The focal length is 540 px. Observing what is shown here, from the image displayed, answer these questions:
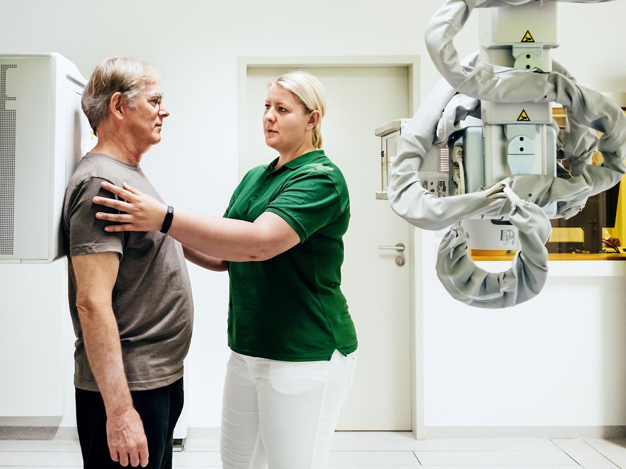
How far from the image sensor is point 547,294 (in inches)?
113

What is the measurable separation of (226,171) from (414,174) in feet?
7.06

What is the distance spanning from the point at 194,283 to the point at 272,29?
1.41 m

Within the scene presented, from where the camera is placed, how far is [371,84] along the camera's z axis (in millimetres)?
2951

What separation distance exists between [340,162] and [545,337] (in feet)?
4.78

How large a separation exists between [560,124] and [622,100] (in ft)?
1.22

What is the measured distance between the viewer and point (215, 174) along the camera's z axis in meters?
2.87

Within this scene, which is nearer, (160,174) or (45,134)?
(45,134)

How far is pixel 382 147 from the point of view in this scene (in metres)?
1.63

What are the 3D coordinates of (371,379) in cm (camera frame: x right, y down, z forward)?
(33, 81, 300)

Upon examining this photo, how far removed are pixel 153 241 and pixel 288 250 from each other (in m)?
0.33

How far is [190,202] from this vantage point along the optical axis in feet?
9.41

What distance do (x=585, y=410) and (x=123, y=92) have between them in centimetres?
285

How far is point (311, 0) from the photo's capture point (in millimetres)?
2840

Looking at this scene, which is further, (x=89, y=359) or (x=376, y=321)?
(x=376, y=321)

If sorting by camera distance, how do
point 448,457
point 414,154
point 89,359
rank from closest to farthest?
point 414,154 → point 89,359 → point 448,457

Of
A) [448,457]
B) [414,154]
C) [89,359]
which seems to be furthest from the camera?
[448,457]

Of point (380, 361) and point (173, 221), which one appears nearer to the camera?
point (173, 221)

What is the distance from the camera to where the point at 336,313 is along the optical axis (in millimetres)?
1420

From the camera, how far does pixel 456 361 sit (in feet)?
9.54

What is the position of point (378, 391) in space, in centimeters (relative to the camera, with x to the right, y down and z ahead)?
(37, 88, 301)

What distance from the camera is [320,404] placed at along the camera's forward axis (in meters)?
1.38

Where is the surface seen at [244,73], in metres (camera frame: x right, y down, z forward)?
(-0.36, -0.85, 2.85)
